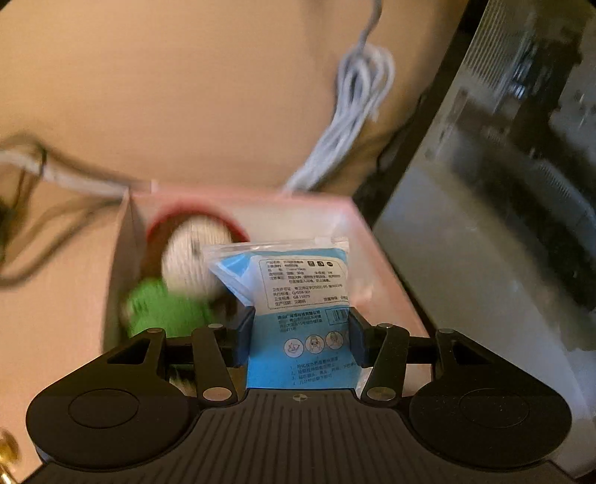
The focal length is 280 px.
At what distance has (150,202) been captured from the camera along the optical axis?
188 mm

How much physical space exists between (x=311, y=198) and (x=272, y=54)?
13.7 centimetres

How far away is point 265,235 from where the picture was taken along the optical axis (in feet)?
0.834

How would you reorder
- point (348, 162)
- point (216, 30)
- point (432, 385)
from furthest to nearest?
1. point (348, 162)
2. point (216, 30)
3. point (432, 385)

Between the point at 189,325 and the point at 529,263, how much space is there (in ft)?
0.776

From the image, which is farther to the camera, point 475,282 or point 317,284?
point 475,282

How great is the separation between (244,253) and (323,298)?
0.042 m

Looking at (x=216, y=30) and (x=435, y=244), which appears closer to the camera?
(x=216, y=30)

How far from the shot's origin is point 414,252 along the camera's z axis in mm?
245

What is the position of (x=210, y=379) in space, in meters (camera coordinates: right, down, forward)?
(-0.023, 0.035, 0.066)

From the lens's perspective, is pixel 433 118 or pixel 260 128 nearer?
pixel 433 118

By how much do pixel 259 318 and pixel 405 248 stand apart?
0.596ft

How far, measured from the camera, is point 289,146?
28.5 cm

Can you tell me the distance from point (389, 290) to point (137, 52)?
275 mm

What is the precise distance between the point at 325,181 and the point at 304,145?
4.8 cm

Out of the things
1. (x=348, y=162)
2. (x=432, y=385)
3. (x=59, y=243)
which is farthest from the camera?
(x=348, y=162)

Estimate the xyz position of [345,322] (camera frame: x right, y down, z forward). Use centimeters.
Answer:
(2.2, 3.5, 12.7)

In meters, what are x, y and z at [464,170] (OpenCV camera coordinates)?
(0.174, -0.080, 0.250)

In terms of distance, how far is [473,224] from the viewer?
0.191m

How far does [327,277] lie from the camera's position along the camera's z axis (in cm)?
13.6

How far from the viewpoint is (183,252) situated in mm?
164

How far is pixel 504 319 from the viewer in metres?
0.167

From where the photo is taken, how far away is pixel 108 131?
190mm
